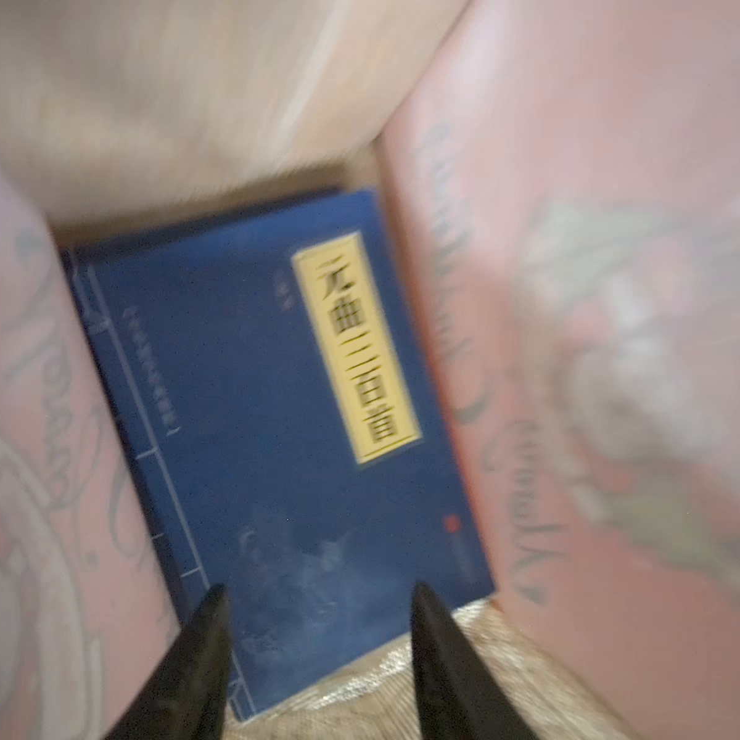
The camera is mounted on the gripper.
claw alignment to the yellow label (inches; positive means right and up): (+0.3, +1.7)
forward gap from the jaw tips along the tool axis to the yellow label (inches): 4.0
